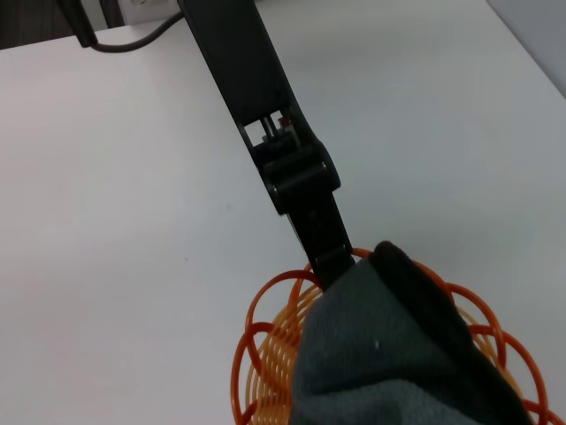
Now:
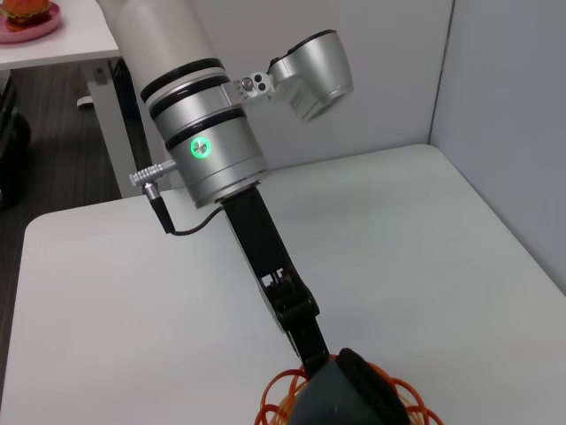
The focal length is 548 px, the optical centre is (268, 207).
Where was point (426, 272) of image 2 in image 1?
[466, 131]
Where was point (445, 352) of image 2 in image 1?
[487, 233]
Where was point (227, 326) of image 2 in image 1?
[209, 198]
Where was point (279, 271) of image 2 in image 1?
[276, 117]
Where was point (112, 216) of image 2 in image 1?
[60, 55]
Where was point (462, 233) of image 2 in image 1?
[514, 81]
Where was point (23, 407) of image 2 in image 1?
out of view
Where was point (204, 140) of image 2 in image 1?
out of view
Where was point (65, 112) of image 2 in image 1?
out of view
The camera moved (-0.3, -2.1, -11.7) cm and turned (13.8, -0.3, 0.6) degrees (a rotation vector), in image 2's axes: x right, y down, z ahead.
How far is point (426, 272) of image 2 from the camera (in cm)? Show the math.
Match in image 1: (466, 131)
Lens distortion: small
Corrected for the turn = (466, 131) rotated by (-13.8, 0.3, -0.6) degrees = (468, 262)
Disparity in x = 468 - 426 = 42 px
Pixels from centre = 468 - 268 = 200 px
Depth = (focal length × move right - pixels from centre × move ahead) / disparity = (548 × (-0.3) - 200 × (-11.7)) / 42 = (-164.4 - (-2340)) / 42 = 2175.6 / 42 = 51.8 cm
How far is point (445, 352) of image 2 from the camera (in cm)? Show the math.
Match in image 1: (487, 233)
Lens distortion: small
Corrected for the turn = (487, 233) rotated by (-13.8, 0.3, -0.6) degrees = (500, 367)
Disparity in x = 500 - 445 = 55 px
Pixels from centre = 500 - 268 = 232 px
Depth = (focal length × move right - pixels from centre × move ahead) / disparity = (548 × (-0.3) - 232 × (-11.7)) / 55 = (-164.4 - (-2714.4)) / 55 = 2550 / 55 = 46.4 cm
